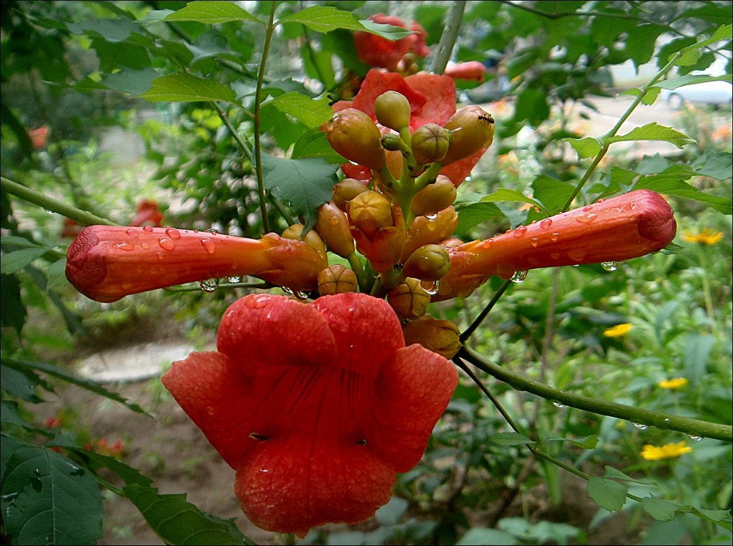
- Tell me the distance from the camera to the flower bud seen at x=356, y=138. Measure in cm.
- 17.2 cm
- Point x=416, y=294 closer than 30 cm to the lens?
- yes
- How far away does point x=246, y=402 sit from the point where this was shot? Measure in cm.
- 16.8 cm
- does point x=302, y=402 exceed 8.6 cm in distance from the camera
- yes
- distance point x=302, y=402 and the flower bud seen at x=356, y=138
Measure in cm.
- 5.0 cm
